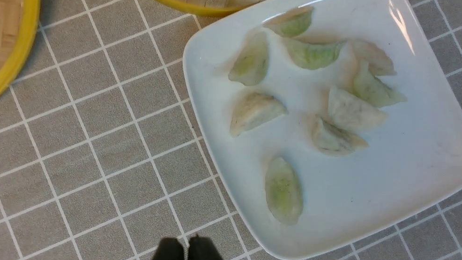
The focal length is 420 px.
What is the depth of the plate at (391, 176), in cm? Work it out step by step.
Physical size: about 23.8 cm
Edge pixels: (215, 165), (437, 60)
Size in the image = sqrt((437 - 215)^2 + (165 - 60)^2) = 246 px
Depth = focal length * physical size / size in the image = 420 * 23.8 / 246 = 40.6 cm
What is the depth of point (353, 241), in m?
0.380
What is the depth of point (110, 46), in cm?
40.9
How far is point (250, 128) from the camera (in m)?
0.392
